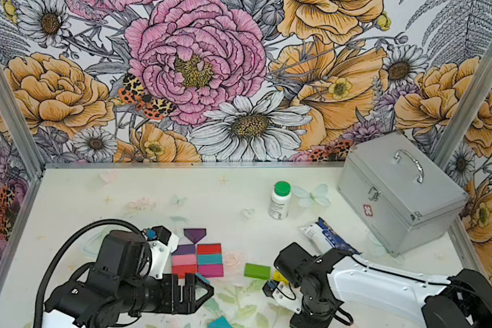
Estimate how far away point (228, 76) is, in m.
1.05
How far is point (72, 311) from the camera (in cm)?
56.3
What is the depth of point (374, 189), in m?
1.01
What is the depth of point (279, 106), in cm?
112.3
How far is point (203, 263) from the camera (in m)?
1.01
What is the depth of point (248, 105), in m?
1.12
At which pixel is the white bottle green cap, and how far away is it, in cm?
(278, 206), 107.7 cm
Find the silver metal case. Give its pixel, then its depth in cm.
(382, 180), 99.2 cm
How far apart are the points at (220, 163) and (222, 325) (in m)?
0.54
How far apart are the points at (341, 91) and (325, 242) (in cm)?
39.5
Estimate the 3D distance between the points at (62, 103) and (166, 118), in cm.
27.3
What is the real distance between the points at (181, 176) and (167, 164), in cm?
7.4
